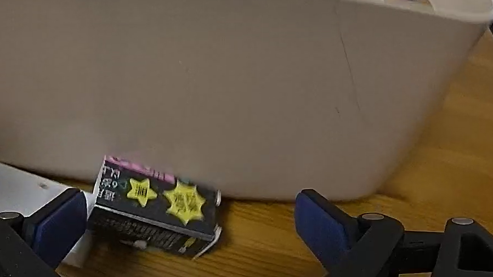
longest side of the black box: 0.052 m
